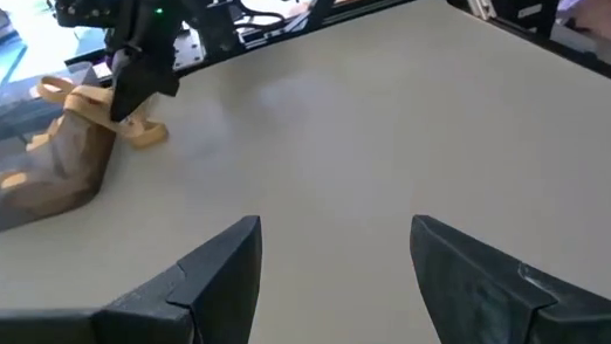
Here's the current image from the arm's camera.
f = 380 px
The depth of the spot at (421, 275) is 9.7 cm.
From where the picture was taken, the spot at (493, 238) is about 28.0 cm away.
The distance between the lens and the spot at (574, 179) is 30.6 cm.
